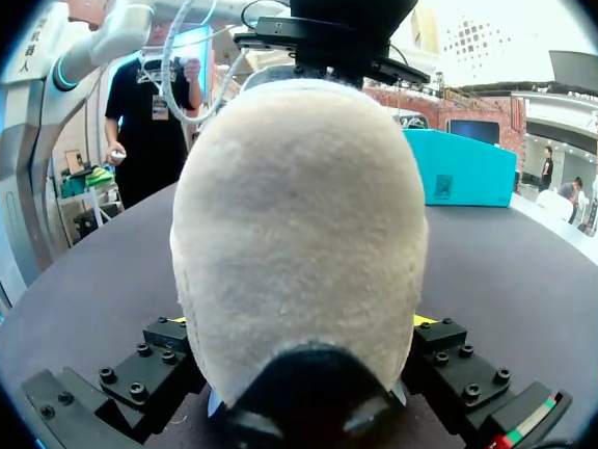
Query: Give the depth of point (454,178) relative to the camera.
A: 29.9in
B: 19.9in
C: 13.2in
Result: C: 13.2in
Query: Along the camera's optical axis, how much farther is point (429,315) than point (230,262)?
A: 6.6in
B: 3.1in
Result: B: 3.1in
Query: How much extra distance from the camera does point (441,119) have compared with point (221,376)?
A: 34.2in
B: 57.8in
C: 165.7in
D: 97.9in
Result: C: 165.7in
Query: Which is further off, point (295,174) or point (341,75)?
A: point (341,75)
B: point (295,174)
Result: A: point (341,75)
